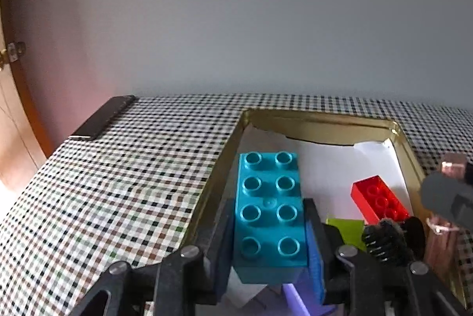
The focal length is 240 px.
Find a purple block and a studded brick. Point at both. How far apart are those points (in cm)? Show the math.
Purple block: pixel (307, 307), depth ≈ 11.0 cm
Studded brick: pixel (270, 215), depth ≈ 10.0 cm
Offset in the image plane ≈ 6.4 cm
Depth offset = 11.0 − 10.0 = 1.0 cm
Straight-line distance = √(offset in the image plane² + depth offset²) = √(6.4² + 1.0²) = 6.5 cm
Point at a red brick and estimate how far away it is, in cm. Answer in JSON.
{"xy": [380, 201], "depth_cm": 19.6}
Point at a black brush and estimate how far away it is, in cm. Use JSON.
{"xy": [387, 242], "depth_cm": 13.3}
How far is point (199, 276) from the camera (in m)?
0.067
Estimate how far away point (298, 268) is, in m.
0.088
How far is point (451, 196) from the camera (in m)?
0.084
